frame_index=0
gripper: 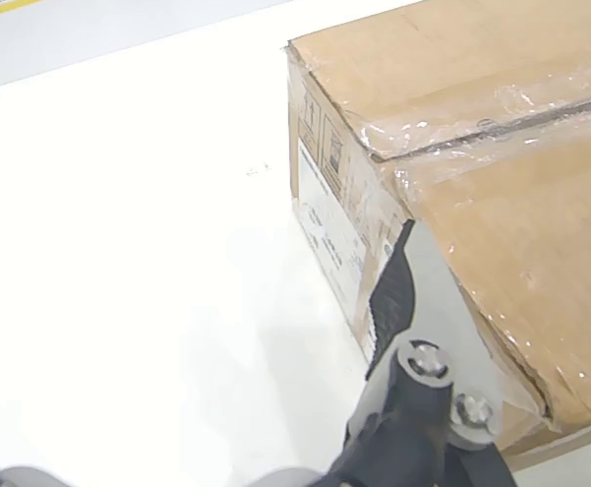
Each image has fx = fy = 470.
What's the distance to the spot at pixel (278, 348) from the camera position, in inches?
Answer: 14.1 inches
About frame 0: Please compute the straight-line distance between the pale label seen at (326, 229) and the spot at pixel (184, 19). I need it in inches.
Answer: 67.6 inches
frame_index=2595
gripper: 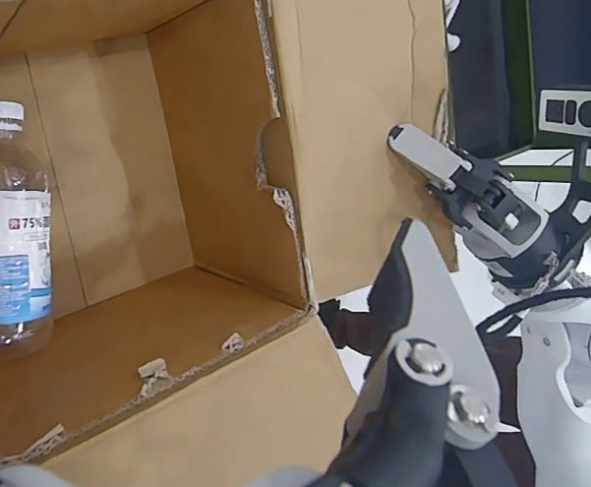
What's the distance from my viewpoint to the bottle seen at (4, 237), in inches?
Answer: 11.0 inches
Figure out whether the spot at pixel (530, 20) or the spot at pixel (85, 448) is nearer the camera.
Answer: the spot at pixel (85, 448)
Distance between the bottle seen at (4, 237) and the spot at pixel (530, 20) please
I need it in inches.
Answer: 49.8 inches
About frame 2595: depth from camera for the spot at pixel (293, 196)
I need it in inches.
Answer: 13.3 inches
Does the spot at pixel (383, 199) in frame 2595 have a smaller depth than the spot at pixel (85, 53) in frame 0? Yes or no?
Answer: yes
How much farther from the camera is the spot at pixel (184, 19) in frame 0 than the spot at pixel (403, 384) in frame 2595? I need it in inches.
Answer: 65.7 inches
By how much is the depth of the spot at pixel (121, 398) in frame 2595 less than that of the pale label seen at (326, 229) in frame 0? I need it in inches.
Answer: 3.0 inches
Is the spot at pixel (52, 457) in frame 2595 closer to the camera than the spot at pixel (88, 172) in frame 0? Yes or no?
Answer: yes
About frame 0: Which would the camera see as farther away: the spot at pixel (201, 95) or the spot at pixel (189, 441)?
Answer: the spot at pixel (201, 95)
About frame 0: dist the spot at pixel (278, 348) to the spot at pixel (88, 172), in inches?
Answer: 10.6 inches
